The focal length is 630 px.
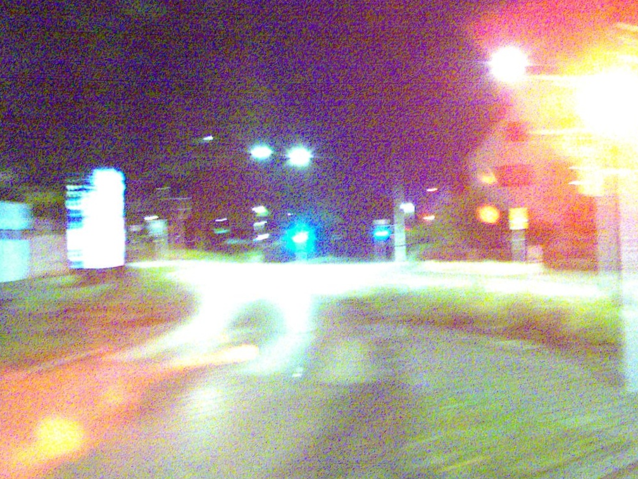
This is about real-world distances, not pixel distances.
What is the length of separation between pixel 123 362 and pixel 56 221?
26429 millimetres

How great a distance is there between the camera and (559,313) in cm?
1011

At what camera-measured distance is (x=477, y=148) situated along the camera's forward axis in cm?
4177

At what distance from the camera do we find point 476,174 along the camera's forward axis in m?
41.8

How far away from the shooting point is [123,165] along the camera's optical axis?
1660 cm

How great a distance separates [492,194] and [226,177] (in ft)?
103

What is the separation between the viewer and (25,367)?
7.23m

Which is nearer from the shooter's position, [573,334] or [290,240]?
[573,334]

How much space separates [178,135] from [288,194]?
55.8 m

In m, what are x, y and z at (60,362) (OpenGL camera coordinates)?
(-3.16, -1.45, -7.85)

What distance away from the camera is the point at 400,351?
8.60 metres

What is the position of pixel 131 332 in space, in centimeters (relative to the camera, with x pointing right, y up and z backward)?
(-317, -153, -1081)

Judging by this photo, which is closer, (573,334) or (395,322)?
(573,334)

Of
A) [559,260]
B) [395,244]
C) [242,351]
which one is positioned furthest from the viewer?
[395,244]

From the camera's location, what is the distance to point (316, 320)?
12.4 metres

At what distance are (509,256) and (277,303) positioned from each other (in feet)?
73.2

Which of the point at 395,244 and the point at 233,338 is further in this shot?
the point at 395,244

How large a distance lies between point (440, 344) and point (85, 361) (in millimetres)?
4908

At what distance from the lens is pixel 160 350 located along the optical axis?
9.02 metres

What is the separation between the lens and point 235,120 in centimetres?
1505

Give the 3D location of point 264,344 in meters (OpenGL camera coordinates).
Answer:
(-0.80, -1.51, -9.38)

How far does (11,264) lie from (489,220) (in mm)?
25649

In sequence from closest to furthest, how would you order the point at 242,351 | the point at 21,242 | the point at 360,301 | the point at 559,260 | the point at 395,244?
the point at 242,351 < the point at 360,301 < the point at 21,242 < the point at 559,260 < the point at 395,244
